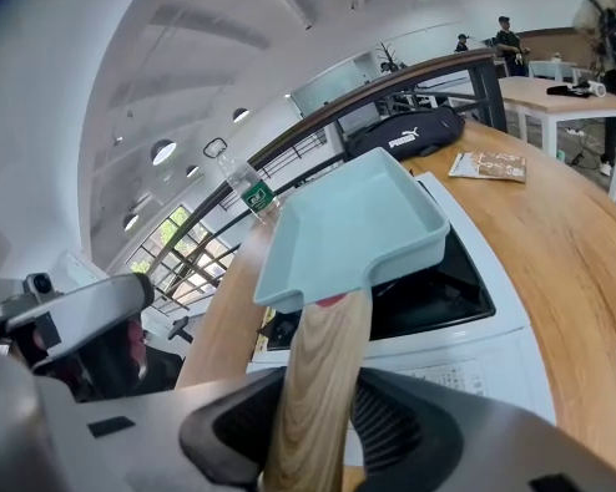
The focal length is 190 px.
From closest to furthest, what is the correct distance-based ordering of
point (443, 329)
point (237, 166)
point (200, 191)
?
1. point (443, 329)
2. point (237, 166)
3. point (200, 191)

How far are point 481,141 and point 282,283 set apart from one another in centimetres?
59.5

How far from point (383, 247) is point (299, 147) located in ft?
19.084

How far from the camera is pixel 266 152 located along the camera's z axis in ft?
2.957

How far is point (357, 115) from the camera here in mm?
4651

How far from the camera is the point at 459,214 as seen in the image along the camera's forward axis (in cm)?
16.2

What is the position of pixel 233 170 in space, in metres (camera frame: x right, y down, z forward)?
(-0.213, -0.220, 0.522)

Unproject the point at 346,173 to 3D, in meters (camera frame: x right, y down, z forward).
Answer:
(0.046, -0.091, 0.228)

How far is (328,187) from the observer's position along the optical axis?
23.9 centimetres

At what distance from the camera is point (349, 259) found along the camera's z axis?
158 millimetres

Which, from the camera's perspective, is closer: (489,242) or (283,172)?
(489,242)

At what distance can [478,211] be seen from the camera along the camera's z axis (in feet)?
0.774

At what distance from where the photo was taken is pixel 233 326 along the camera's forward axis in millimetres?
397

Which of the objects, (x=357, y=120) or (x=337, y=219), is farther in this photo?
(x=357, y=120)

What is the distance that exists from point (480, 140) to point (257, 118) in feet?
19.688

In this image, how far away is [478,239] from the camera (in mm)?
131

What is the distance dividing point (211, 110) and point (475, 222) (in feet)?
19.919
